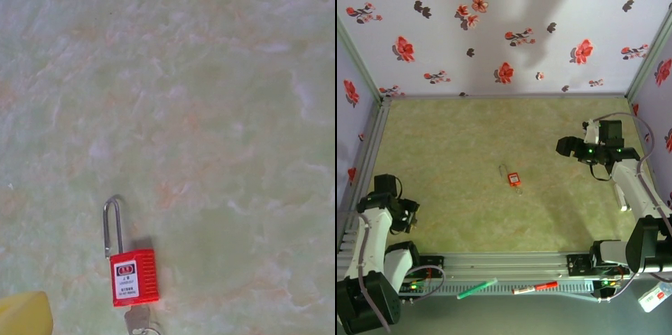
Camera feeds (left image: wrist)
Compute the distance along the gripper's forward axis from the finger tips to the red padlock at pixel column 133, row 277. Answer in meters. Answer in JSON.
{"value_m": 0.166}

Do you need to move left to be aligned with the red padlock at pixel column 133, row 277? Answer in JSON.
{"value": true}

